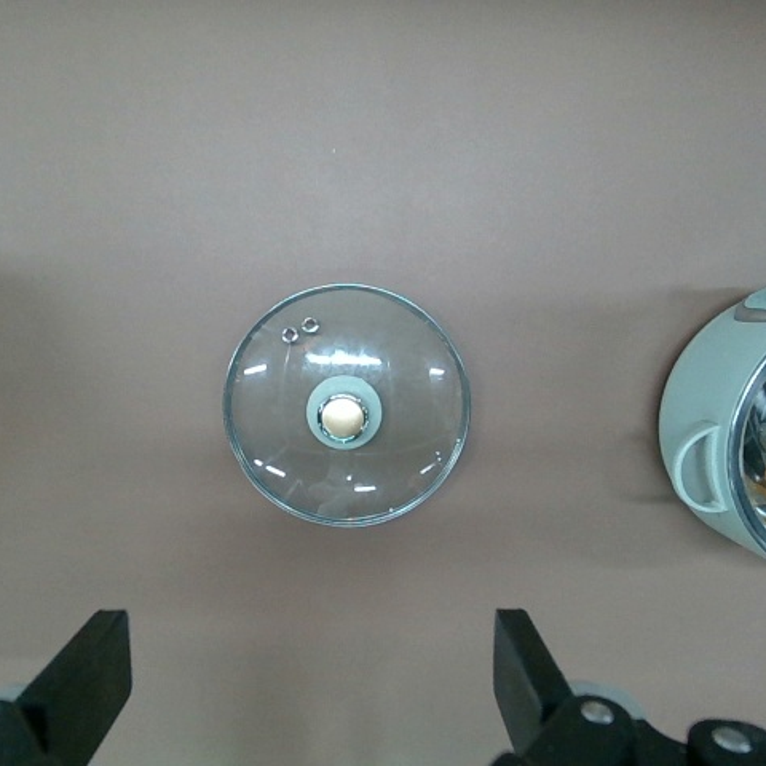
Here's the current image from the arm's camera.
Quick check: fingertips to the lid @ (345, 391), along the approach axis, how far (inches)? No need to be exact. 16 inches
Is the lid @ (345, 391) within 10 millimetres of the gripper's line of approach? no
